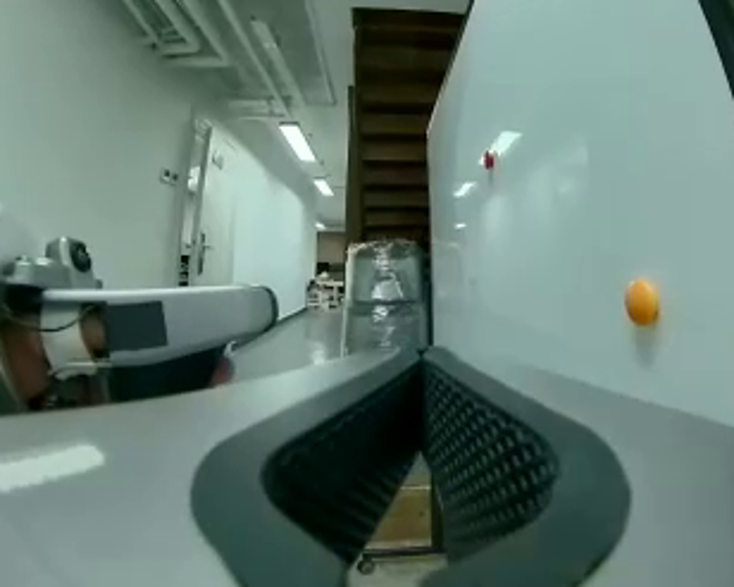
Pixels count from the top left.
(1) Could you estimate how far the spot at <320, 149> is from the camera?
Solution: ~4.0 m
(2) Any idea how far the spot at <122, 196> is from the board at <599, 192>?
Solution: ~2.5 m
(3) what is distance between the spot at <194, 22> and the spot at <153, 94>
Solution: ~0.6 m
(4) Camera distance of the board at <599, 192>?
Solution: ~0.3 m
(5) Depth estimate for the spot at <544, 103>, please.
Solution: ~0.3 m
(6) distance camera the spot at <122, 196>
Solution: ~2.0 m
